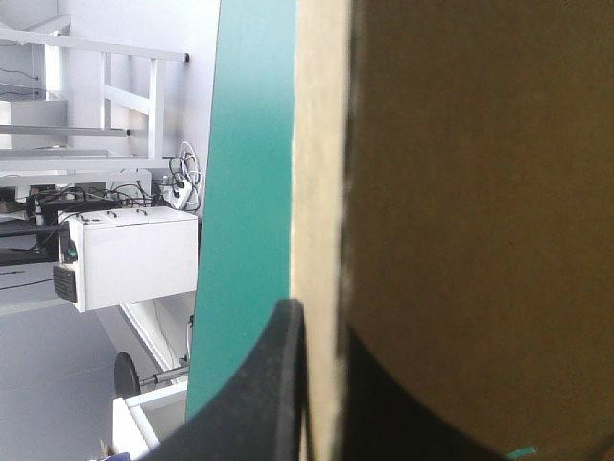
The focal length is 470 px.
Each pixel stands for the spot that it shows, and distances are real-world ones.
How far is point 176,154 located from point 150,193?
36.2cm

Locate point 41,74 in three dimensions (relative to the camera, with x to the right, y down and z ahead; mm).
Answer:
(-2180, -1104, 3995)

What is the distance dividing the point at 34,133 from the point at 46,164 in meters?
0.902

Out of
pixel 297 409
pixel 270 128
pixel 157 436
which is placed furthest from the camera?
pixel 157 436

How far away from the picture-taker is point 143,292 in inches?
96.12

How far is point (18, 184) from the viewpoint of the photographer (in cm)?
244.2

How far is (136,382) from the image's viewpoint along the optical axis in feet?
7.764

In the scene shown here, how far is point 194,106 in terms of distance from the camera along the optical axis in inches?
88.18

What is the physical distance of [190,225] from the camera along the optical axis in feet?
8.190

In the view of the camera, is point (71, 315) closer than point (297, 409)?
No

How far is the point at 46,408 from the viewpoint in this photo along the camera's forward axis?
2.688 metres

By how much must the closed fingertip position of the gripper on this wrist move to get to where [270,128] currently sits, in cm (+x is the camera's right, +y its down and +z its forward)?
(-3.3, -10.6, 33.1)

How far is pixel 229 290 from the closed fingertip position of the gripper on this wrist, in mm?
431

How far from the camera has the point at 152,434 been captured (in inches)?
73.05

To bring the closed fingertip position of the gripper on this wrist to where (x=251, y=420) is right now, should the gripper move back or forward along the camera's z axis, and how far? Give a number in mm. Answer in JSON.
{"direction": "back", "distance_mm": 52}

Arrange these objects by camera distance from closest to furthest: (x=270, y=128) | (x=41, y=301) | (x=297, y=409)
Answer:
(x=297, y=409) → (x=270, y=128) → (x=41, y=301)

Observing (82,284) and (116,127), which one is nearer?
(82,284)

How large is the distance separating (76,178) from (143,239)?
1.693 feet

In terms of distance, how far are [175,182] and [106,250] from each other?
50.0 centimetres

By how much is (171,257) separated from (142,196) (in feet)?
1.450

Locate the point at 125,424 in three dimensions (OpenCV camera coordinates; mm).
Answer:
(-725, 884, 1950)

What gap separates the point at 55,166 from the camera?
2.454 metres

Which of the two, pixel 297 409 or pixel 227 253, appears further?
pixel 227 253

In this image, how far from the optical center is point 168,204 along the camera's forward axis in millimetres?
2658

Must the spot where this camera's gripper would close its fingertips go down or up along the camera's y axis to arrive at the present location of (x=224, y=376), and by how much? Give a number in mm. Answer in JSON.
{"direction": "down", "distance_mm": 169}

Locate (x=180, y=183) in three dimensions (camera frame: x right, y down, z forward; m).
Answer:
(-0.652, -0.122, 2.523)

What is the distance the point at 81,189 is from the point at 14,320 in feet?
4.107
